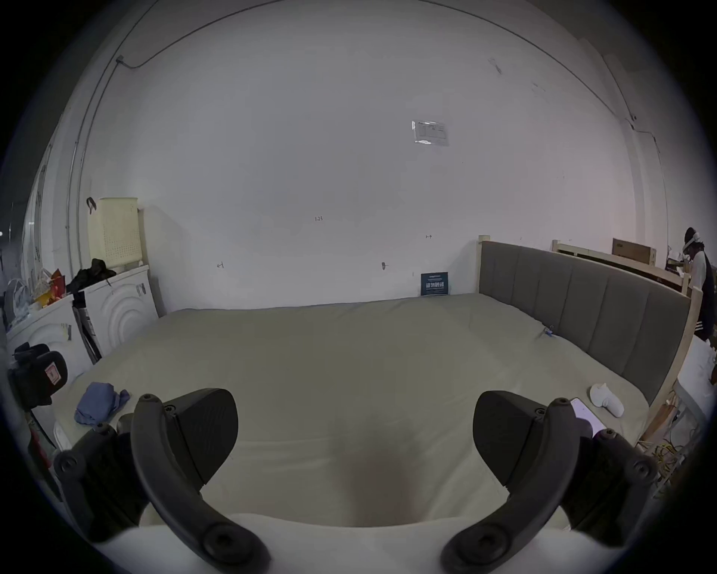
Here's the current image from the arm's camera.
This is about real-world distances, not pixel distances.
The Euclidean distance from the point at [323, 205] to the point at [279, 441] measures 41 in.
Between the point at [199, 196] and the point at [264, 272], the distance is 26 in.
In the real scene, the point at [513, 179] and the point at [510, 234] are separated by 15 in, point to point.
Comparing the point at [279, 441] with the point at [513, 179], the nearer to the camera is the point at [279, 441].
